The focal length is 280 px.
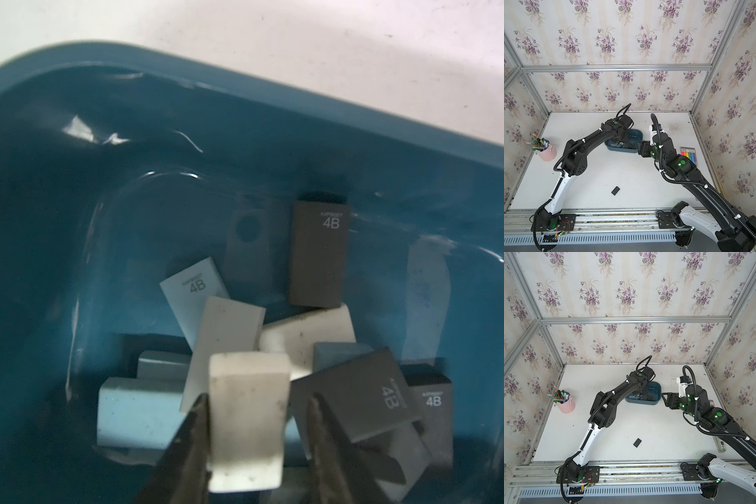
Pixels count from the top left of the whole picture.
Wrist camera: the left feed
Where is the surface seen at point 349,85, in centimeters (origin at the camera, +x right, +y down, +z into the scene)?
(4.7, -7.4, 13.3)

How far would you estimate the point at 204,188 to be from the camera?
0.130 metres

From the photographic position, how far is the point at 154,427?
0.125m

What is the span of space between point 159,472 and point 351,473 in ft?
0.141

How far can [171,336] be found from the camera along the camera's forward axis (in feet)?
0.450

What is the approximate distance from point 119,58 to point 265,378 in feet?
0.282

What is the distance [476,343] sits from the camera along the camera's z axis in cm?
13.8

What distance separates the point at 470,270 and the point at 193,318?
5.25 inches

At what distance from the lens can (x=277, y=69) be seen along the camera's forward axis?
0.132 m

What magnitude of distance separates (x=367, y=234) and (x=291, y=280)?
0.042 meters

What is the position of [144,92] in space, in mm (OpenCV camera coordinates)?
(-29, -41, 78)

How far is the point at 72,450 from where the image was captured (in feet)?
0.438

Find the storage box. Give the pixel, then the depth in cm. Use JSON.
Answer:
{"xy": [386, 126], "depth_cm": 6.9}

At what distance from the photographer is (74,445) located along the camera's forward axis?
0.442ft

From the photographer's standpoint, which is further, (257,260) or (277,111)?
(257,260)

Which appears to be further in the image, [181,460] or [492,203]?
[492,203]

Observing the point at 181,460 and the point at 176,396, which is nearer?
the point at 181,460

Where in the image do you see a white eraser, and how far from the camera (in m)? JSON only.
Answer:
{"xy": [246, 436], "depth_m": 0.084}

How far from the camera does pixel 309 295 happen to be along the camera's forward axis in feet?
0.415
